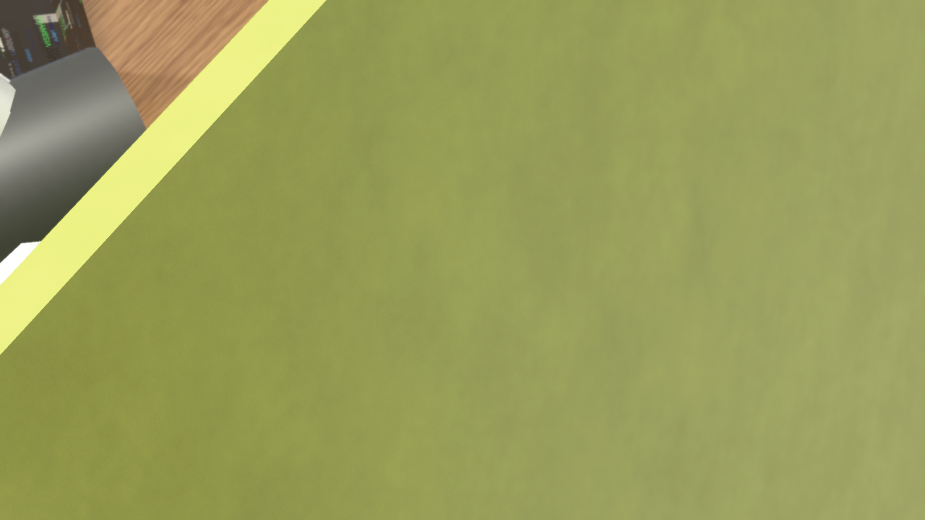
Figure out whether point (x=923, y=321) or point (x=29, y=42) is nearer the camera. Answer: Point (x=923, y=321).
Figure out whether point (x=895, y=286) or point (x=37, y=194) is nearer the camera. Answer: Point (x=37, y=194).
Figure out whether point (x=19, y=194) or point (x=20, y=60) is nearer the camera. Answer: Point (x=19, y=194).
How far do you reckon point (x=20, y=60) is from point (x=923, y=321)? Answer: 62 centimetres.
